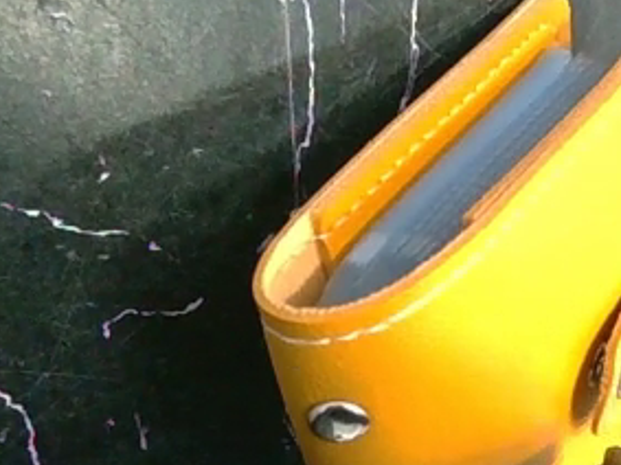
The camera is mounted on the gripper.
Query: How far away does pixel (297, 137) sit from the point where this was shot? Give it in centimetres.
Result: Approx. 12.1 cm.
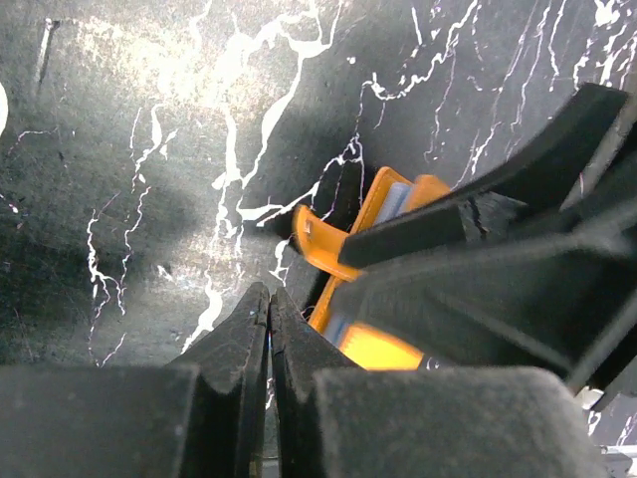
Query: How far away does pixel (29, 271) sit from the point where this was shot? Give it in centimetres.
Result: Approx. 14.8 cm.
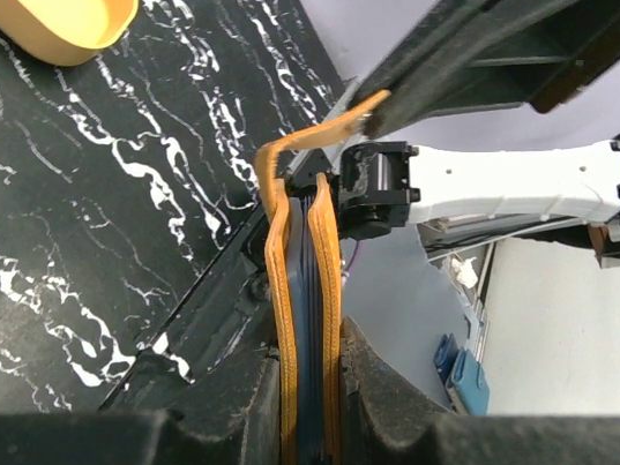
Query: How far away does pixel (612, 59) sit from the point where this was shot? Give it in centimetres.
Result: Approx. 17.3 cm.
